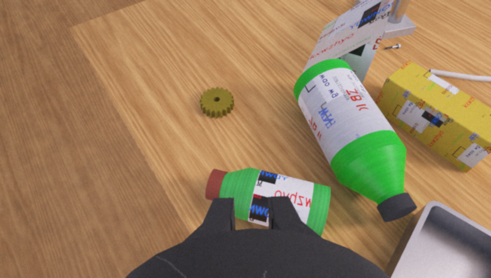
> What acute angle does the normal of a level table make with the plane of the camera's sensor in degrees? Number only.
56
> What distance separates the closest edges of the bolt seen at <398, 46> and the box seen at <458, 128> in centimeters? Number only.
7.5
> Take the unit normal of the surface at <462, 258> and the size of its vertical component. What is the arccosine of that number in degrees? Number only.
0
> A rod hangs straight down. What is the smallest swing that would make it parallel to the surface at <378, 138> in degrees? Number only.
89
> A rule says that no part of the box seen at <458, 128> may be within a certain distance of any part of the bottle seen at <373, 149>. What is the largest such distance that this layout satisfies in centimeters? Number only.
2.7
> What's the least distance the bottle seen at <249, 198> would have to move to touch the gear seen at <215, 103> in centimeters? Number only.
8.5
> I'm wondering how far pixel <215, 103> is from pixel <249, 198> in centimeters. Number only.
14.6
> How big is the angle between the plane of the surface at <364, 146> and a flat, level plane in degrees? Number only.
25
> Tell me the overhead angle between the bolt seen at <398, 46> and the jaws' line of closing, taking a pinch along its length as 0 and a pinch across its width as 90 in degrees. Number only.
14
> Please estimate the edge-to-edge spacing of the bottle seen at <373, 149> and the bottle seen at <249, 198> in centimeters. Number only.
1.5
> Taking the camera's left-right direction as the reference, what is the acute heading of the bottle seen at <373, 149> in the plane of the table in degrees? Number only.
73
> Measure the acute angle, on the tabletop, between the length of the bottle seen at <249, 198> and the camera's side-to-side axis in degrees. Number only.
16
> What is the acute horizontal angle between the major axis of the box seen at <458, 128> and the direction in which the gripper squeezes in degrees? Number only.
50
